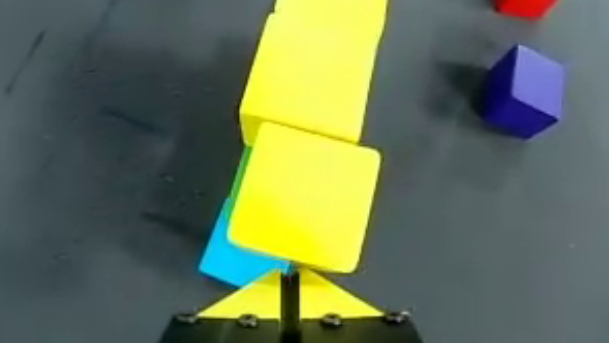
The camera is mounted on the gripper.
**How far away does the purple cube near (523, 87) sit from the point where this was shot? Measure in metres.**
0.182 metres

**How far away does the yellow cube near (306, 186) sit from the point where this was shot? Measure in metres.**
0.101 metres

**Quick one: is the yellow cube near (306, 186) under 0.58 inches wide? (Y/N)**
N

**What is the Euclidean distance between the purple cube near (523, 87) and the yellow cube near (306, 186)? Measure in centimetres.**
13.5 centimetres

